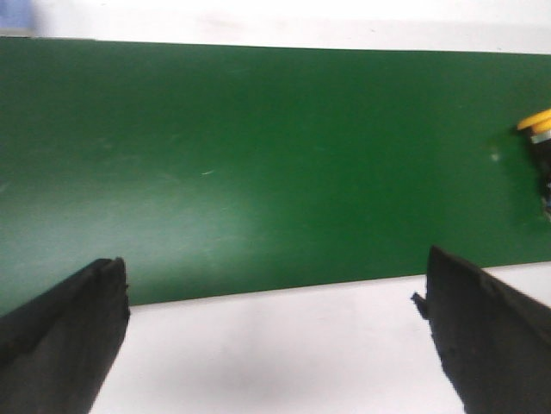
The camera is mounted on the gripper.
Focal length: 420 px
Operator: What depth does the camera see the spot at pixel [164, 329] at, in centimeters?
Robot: About 27.8 centimeters
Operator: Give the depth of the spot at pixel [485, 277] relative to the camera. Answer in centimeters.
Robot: About 9.8 centimeters
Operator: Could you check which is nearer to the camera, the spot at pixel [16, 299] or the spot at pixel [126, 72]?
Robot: The spot at pixel [16, 299]
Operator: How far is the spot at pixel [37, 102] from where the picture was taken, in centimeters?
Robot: About 22.7 centimeters
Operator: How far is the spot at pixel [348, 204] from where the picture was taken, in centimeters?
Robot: About 25.2 centimeters
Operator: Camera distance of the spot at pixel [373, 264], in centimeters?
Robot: About 24.8 centimeters
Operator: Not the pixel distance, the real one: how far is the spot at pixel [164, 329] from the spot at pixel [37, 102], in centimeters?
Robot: About 15.5 centimeters
